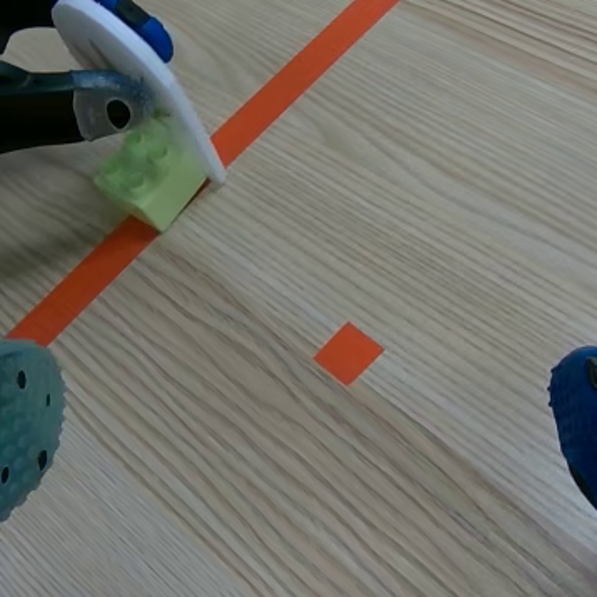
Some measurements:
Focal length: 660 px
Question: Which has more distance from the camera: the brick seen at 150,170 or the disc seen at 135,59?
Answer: Of the disc seen at 135,59 and the brick seen at 150,170, the camera is farther from the brick.

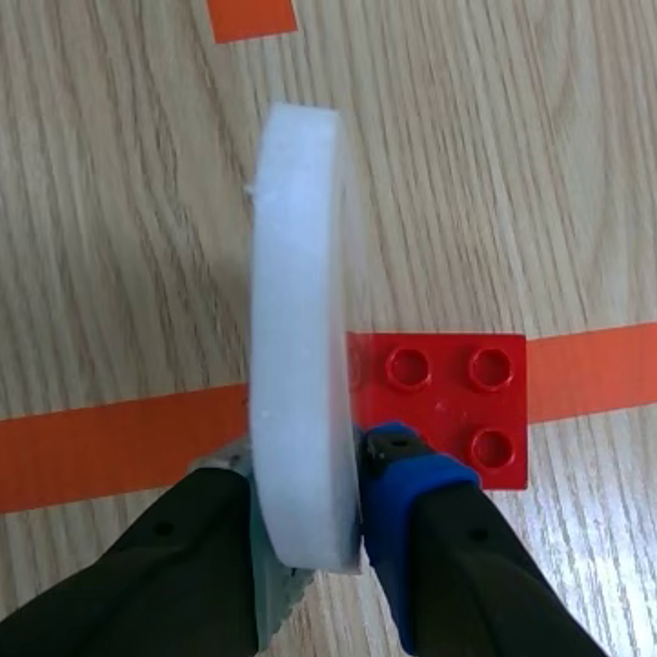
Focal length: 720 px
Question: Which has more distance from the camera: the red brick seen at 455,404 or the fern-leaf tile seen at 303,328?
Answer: Of the fern-leaf tile seen at 303,328 and the red brick seen at 455,404, the camera is farther from the red brick.

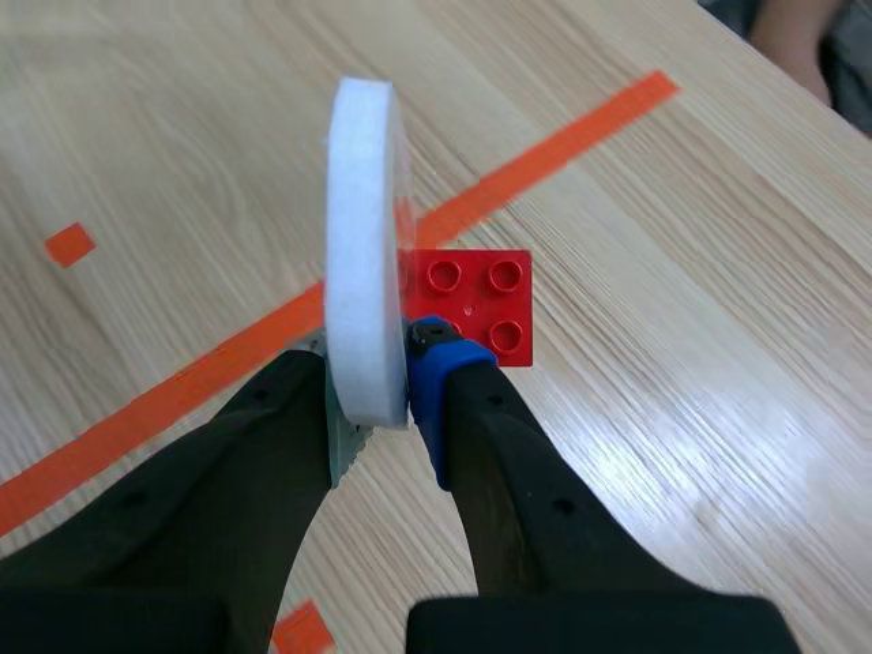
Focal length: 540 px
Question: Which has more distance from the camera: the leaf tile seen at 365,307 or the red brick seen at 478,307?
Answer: Of the red brick seen at 478,307 and the leaf tile seen at 365,307, the camera is farther from the red brick.

